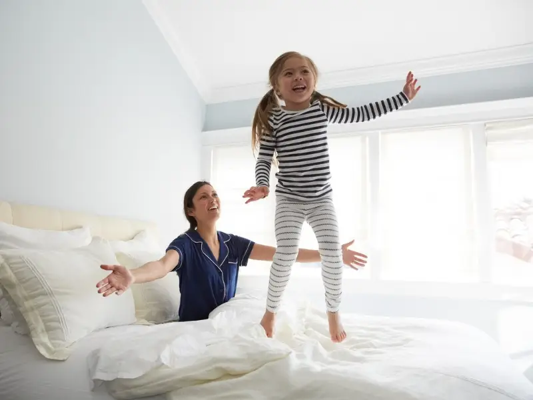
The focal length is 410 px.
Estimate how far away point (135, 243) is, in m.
2.438
